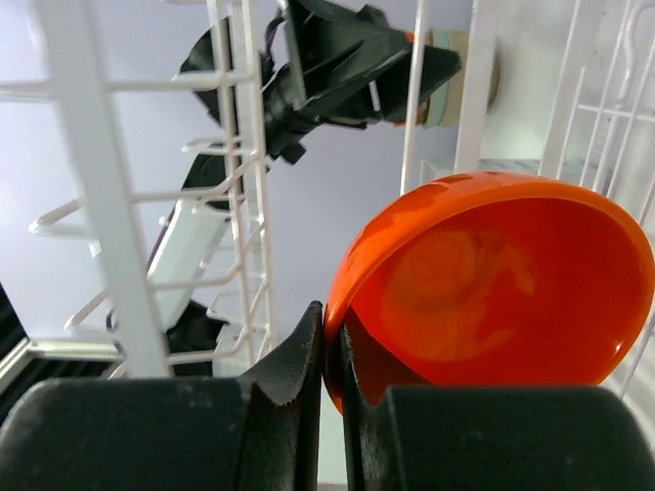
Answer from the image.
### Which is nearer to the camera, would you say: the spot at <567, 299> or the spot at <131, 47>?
spot at <567, 299>

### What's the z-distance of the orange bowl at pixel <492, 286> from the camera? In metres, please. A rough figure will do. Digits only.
0.18

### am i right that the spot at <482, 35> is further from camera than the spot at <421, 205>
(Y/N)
Y

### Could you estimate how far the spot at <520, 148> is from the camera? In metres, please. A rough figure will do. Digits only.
0.41

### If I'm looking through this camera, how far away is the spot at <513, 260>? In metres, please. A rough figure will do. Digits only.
0.17

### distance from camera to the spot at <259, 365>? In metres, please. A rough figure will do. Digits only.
0.08

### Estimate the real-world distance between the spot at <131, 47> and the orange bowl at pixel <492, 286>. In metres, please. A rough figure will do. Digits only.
0.62

